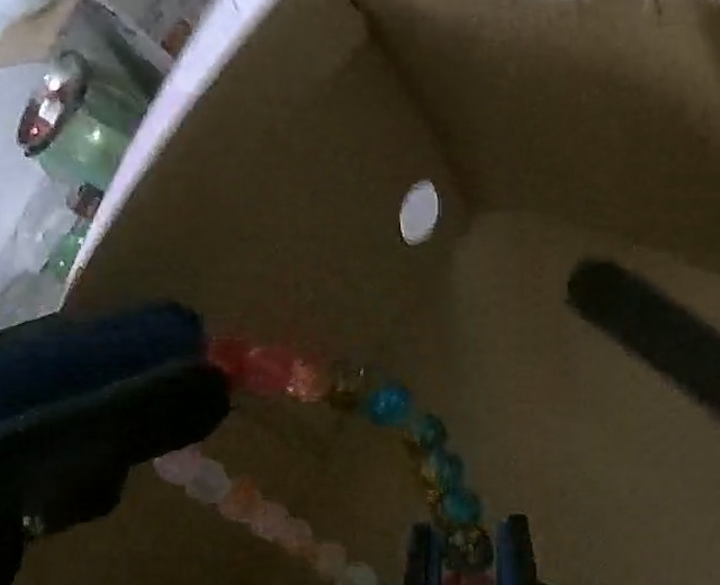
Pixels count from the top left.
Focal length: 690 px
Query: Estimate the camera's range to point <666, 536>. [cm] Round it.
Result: Around 17 centimetres
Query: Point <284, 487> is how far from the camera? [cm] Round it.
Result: Around 22 centimetres
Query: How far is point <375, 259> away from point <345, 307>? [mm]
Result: Around 18 millimetres
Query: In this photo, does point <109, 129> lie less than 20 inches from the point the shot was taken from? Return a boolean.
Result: False
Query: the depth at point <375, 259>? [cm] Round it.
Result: Around 22 centimetres
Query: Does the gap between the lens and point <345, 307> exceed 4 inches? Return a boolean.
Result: True
